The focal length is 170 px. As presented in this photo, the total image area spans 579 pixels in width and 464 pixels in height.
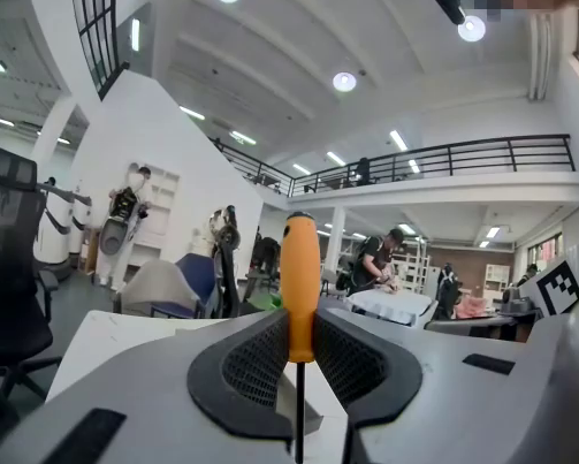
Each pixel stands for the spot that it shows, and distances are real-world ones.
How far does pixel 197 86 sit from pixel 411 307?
7796mm

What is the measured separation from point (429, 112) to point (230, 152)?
593.3cm

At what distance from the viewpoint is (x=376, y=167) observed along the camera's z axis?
3.965 m

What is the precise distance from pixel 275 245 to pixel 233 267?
212.3cm

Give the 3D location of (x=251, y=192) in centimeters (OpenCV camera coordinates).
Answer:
(-85.7, -87.8, 381.4)

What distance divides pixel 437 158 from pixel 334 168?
2752 mm

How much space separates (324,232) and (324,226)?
0.210 metres

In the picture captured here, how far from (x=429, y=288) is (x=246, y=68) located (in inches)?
400.62

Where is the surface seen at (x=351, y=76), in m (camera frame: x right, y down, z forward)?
(1.311, -3.342, 2.819)

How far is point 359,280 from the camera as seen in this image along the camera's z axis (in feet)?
6.687

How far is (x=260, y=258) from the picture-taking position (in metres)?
3.409

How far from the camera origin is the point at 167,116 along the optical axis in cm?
252.6

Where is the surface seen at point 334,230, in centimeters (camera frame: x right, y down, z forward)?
(109.4, -2.5, 415.2)

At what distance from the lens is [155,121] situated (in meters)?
2.408

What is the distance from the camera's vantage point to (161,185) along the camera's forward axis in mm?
2609

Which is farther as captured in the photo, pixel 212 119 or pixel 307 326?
pixel 212 119

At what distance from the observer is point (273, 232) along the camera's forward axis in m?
6.475

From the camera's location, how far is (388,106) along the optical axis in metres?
3.668

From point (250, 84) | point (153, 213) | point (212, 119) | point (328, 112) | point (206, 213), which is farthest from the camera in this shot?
point (212, 119)

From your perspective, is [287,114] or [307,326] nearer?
[307,326]

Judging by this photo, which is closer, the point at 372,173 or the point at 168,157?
the point at 168,157

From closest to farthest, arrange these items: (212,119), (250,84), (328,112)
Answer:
(250,84)
(328,112)
(212,119)

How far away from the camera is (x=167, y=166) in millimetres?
2642
